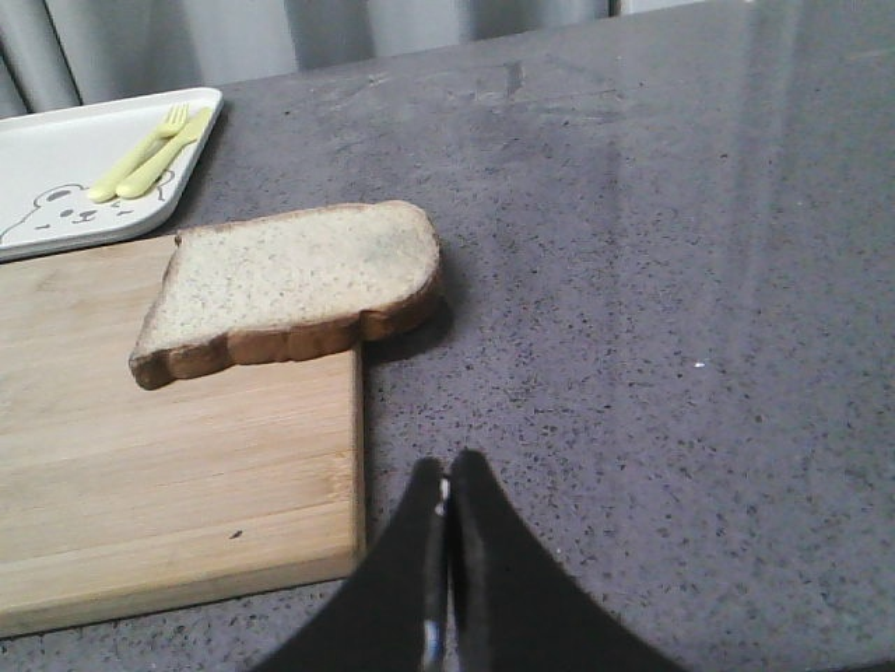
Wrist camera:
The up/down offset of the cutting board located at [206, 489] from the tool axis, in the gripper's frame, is 0.07 meters down.
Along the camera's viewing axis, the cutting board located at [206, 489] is 0.25 meters out.
